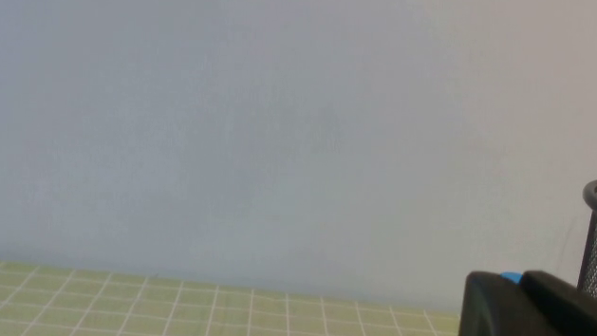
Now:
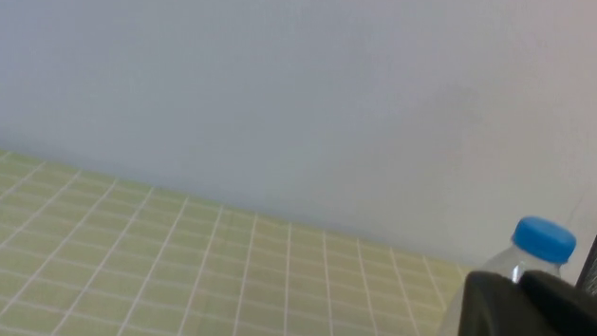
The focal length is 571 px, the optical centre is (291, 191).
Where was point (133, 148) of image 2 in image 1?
[124, 241]
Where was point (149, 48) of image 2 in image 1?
[129, 145]
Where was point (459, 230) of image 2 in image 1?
[456, 279]
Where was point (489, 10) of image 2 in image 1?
[447, 68]
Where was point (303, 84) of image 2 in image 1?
[281, 159]
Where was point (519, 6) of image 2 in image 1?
[476, 60]
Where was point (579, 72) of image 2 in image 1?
[544, 113]
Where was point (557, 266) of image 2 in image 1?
hidden
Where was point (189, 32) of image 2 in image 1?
[165, 125]
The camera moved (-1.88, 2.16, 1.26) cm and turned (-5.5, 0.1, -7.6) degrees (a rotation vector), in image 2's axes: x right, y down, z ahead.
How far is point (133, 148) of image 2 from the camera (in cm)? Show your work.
Match in image 1: (124, 241)
Lens distortion: small
With the camera's turn undone = (124, 241) rotated by (5.5, -0.1, 7.6) degrees = (122, 164)
Parallax in y = 164 - 148 = 16 px
Pixels from centre = 164 - 191 = -27 px
Depth = (focal length * move down - pixels from centre * move ahead) / parallax = (571 * 2.16 - (-27) * 1.26) / 16 = (1233.36 - (-34.02)) / 16 = 1267.38 / 16 = 79.2 cm
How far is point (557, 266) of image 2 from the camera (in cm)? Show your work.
Match in image 1: hidden, so can't triangulate
Depth ~ 32.3 cm
